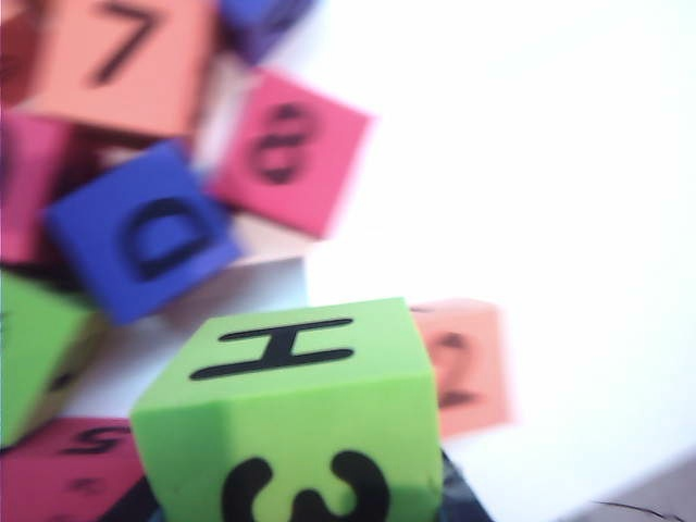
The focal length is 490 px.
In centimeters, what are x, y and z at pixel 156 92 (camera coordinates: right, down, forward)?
(-6.8, -5.8, 16.9)

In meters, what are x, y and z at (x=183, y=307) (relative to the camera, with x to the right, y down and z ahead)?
(-0.078, 0.020, 0.223)

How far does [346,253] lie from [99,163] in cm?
10.8

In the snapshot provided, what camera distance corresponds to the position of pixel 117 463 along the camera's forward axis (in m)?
0.174

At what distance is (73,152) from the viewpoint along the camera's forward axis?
0.173m

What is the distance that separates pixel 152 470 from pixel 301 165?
121mm

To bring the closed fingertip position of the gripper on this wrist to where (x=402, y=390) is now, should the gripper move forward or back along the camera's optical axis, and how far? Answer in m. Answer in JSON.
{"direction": "back", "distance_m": 0.018}

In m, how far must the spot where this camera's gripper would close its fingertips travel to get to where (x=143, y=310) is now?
0.104

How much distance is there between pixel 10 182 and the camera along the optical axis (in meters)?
0.164

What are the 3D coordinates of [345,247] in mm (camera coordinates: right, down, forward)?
(-6, -7, 232)

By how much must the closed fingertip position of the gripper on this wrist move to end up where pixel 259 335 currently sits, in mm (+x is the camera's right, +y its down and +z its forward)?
(-11, -23, 9)

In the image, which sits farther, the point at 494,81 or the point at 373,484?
the point at 494,81

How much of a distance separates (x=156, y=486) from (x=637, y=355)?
0.254m

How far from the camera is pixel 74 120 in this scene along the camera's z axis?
0.166 metres

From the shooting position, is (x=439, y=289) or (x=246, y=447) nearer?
(x=246, y=447)

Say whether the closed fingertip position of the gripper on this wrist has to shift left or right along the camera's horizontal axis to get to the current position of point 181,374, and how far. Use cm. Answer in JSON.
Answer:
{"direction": "left", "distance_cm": 2.2}

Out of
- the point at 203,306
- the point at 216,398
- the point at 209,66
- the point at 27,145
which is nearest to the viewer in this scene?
the point at 216,398

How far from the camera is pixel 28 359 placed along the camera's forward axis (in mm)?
168

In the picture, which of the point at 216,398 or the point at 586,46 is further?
the point at 586,46

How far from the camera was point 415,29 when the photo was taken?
23.0 centimetres

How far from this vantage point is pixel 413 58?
0.231 m

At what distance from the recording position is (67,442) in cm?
18.8

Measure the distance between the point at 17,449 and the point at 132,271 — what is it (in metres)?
0.078

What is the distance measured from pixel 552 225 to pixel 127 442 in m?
0.213

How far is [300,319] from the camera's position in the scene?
11.3 centimetres

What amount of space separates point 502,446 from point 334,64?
20.3 cm

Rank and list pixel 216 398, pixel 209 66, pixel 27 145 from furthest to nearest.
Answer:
pixel 209 66
pixel 27 145
pixel 216 398
